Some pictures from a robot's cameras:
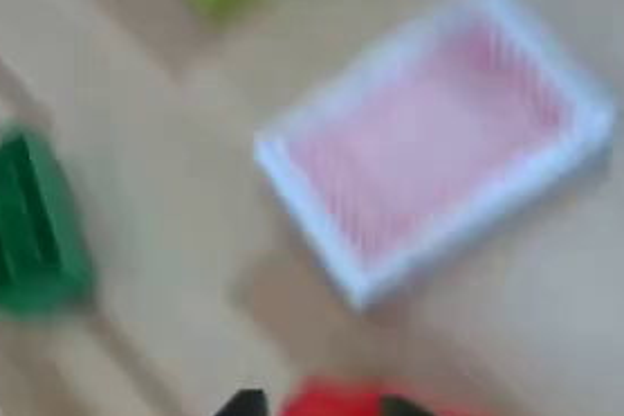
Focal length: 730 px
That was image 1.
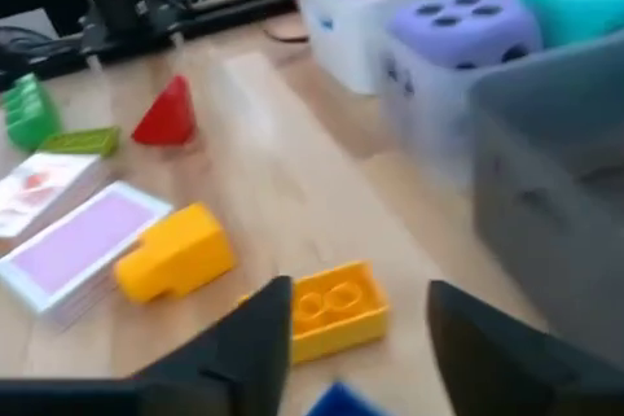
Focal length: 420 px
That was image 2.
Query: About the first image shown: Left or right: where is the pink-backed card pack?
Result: right
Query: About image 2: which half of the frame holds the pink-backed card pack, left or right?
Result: left
